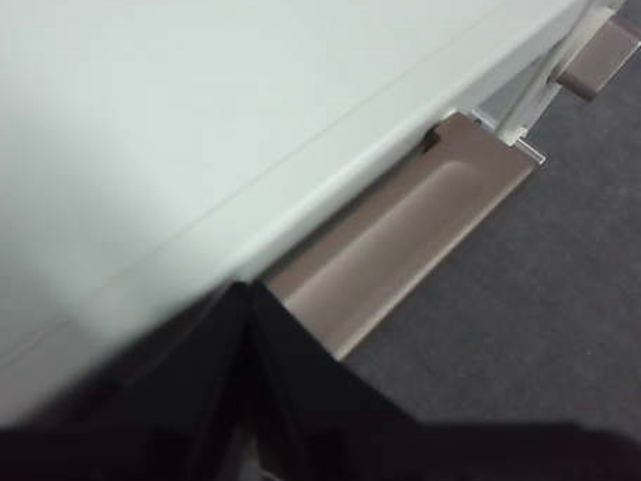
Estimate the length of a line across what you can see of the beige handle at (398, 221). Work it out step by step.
True size ~ 2.3 cm
Edge pixels: (372, 193), (438, 262)
Size in the image = sqrt((438 - 372)**2 + (262 - 193)**2) = 95 px
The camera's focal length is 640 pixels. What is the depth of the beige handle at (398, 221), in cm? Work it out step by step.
Depth = focal length * true size / size in the image = 640 * 2.3 / 95 = 15.5 cm
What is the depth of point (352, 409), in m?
0.081
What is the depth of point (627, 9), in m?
0.550
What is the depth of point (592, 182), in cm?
42.7
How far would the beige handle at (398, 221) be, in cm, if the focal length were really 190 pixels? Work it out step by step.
Depth = focal length * true size / size in the image = 190 * 2.3 / 95 = 4.6 cm
